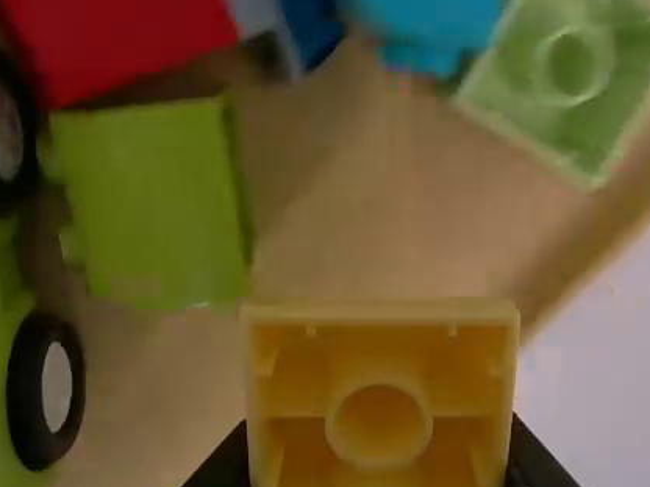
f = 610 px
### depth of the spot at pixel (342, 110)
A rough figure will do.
About 12 centimetres

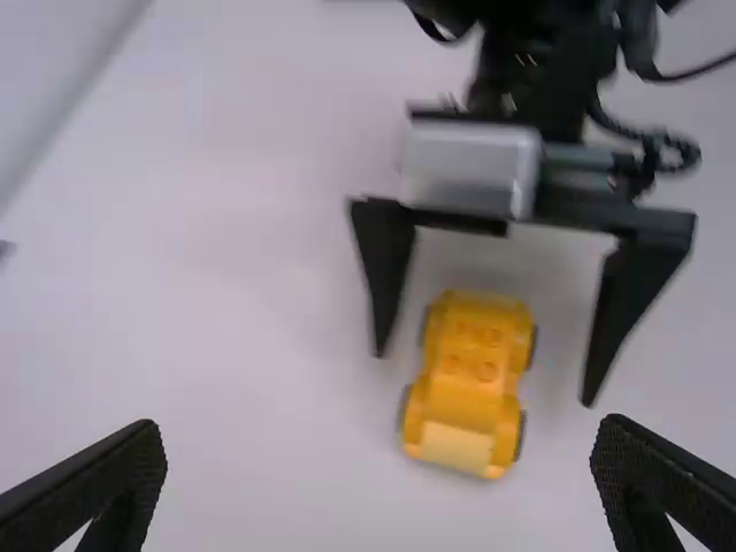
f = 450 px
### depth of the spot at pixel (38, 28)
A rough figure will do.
About 39 centimetres

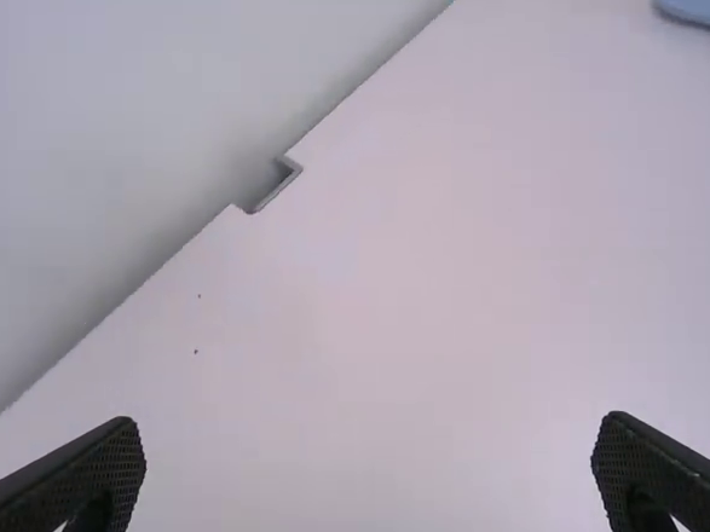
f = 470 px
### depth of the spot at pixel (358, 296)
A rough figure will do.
About 35 centimetres

